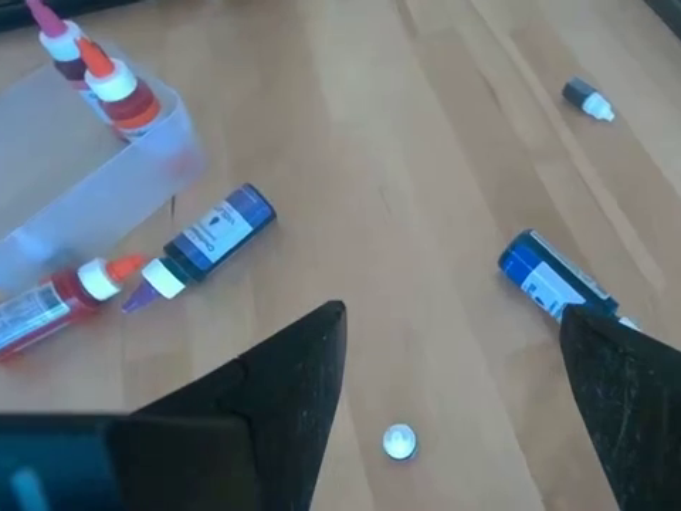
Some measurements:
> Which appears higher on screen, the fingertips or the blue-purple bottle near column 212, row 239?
the blue-purple bottle near column 212, row 239
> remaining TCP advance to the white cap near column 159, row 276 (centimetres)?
around 19.0 centimetres
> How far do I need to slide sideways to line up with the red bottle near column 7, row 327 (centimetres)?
left: 27.4 centimetres
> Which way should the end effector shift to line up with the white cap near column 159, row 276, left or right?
left
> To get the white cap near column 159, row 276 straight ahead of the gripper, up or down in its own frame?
down
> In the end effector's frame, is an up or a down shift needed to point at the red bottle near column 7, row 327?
down
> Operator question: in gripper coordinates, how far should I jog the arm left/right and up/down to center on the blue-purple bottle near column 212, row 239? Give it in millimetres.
left: 149 millimetres / down: 46 millimetres
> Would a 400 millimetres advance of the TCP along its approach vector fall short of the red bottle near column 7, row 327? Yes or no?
no
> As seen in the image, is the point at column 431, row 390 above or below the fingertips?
below
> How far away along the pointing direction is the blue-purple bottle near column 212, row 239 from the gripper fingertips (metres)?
around 0.208 metres
